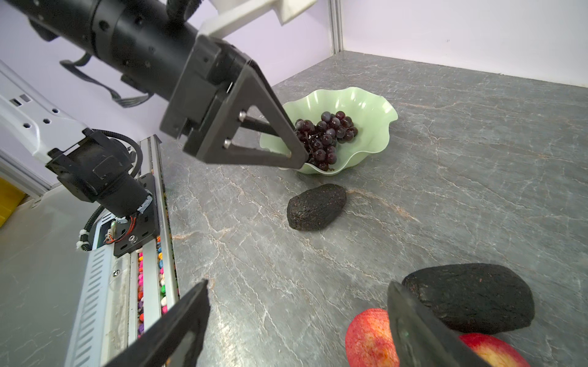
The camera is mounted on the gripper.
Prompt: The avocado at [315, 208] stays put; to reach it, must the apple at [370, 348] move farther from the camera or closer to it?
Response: farther

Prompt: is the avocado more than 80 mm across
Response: No.

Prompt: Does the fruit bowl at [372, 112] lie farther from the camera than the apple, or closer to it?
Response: farther

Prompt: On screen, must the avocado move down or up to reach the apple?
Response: down

